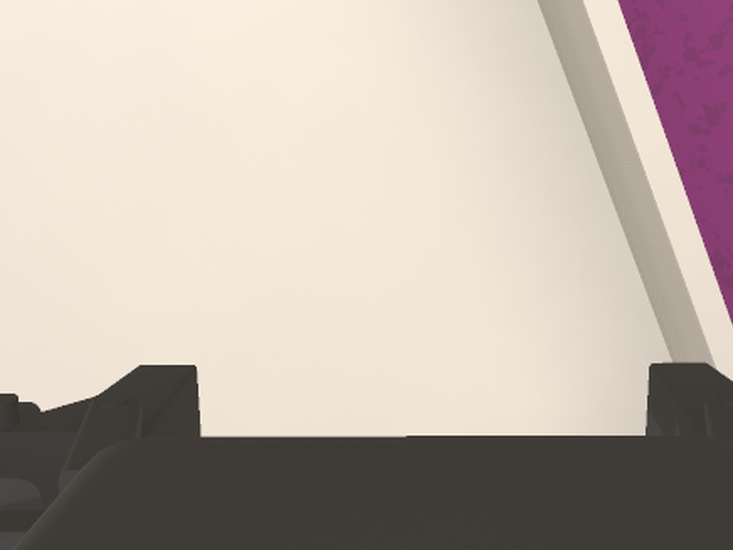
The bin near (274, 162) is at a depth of 21.6 centimetres.
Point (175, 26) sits 21.0 centimetres from the camera.
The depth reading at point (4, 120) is 21.7 centimetres.
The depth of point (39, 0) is 21.0 centimetres.
